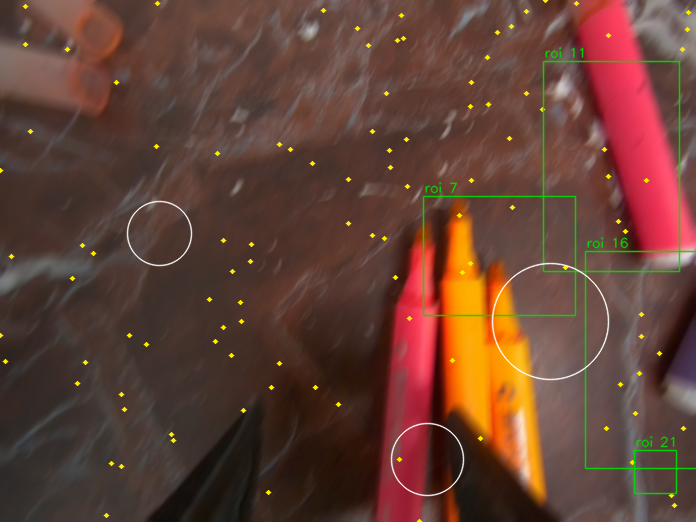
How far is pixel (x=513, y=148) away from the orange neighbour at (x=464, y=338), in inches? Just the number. 3.0
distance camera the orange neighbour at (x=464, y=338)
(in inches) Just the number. 4.1
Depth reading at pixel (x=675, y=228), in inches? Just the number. 4.3
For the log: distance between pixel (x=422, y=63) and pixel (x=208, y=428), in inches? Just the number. 6.1
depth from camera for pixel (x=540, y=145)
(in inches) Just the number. 4.7
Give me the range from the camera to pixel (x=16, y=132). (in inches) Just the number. 4.2
